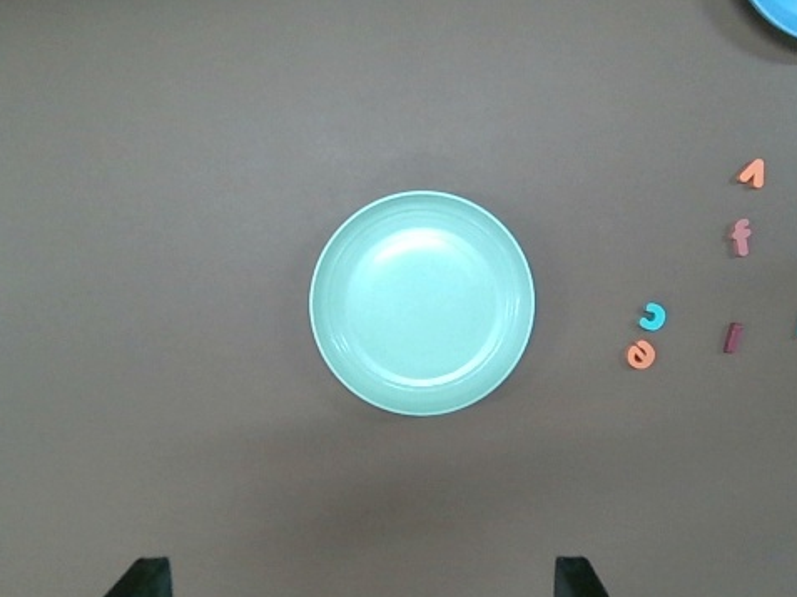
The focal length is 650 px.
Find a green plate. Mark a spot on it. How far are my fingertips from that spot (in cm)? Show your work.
Where the fingertips would meet: at (365, 571), depth ≈ 16.4 cm
Green plate: at (421, 305), depth ≈ 58.8 cm
Forward = object depth − fingertip depth = 58.8 − 16.4 = 42.4 cm
Right of the fingertips ≈ 2.4 cm
Down from the fingertips ≈ -8.2 cm
Distance = √(forward² + right² + down²) = √(42.4² + 2.4² + (-8.2)²) = 43.3 cm
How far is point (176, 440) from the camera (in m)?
0.602
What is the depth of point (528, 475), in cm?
61.2
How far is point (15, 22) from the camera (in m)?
0.560
